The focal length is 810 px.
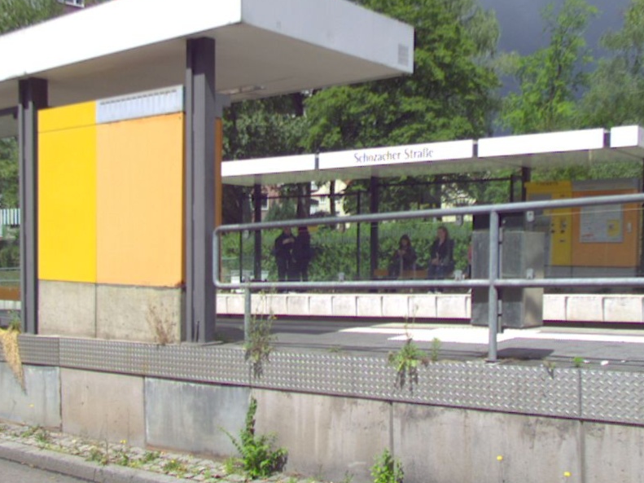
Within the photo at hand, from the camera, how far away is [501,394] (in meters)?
4.53

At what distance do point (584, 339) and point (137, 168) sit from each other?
12.1ft

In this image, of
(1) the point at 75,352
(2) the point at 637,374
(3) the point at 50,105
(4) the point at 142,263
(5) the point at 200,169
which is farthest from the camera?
(3) the point at 50,105

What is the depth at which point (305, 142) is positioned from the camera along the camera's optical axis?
3678cm

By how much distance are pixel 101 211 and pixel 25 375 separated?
187 cm

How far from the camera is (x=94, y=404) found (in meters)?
6.84

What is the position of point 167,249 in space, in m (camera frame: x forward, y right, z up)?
(6.39, -1.23, -0.06)

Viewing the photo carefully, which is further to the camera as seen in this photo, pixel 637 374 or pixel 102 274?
pixel 102 274

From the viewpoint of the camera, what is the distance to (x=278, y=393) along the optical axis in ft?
18.3

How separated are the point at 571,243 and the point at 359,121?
20.9m

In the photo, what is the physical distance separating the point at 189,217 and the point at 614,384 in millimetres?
3395

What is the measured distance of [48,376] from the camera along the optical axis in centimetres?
726

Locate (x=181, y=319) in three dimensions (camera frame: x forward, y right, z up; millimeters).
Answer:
(6319, -1113, -596)

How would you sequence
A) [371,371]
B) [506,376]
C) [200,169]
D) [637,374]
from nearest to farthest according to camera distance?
1. [637,374]
2. [506,376]
3. [371,371]
4. [200,169]

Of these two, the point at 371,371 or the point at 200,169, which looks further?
the point at 200,169

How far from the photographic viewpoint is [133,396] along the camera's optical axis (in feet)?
21.5

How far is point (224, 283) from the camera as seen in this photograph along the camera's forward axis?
612 centimetres

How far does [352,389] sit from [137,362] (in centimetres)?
215

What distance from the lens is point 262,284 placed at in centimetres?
583

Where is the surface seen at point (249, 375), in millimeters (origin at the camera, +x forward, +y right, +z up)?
(5766, -527, -935)

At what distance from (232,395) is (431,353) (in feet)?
5.51

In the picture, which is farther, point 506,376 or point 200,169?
point 200,169

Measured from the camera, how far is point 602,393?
4.24 meters
